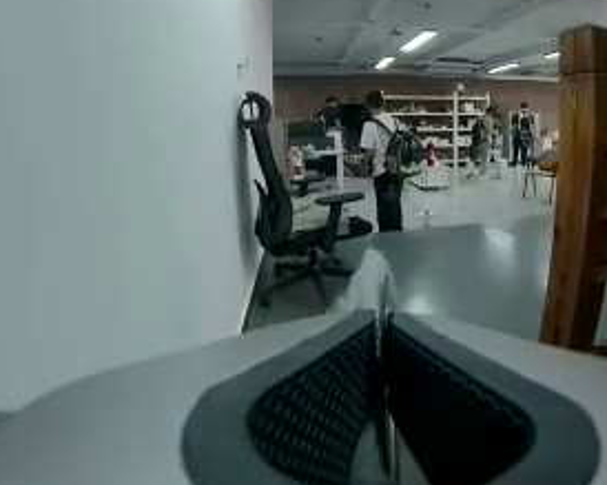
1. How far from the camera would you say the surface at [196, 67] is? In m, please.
Maybe 0.984 m.
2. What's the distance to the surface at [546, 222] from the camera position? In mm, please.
Close to 2739 mm.
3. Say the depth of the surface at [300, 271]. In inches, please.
Its depth is about 79.1 in.
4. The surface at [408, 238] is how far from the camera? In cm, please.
274.7 cm, roughly.
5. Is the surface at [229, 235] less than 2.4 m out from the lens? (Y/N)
Y.
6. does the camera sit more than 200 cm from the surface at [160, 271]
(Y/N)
N.
